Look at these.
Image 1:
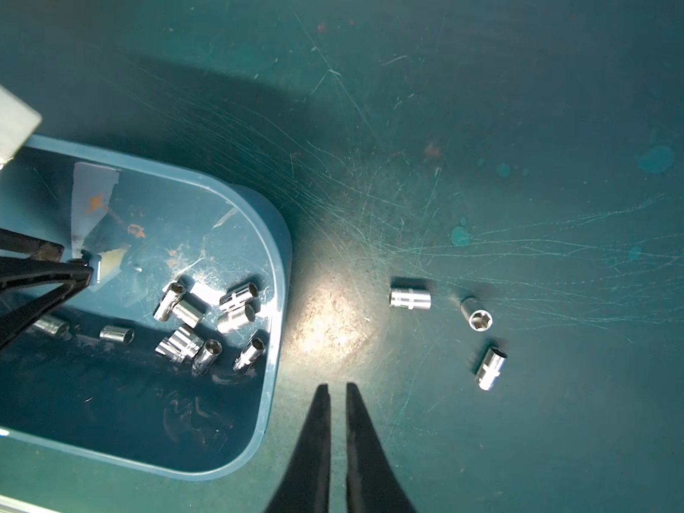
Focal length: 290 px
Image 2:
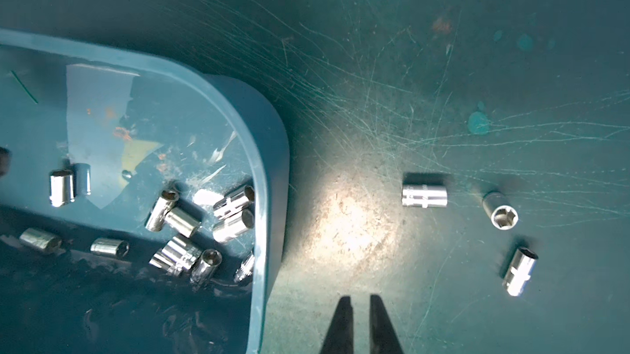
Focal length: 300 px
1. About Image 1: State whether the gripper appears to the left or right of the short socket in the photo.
right
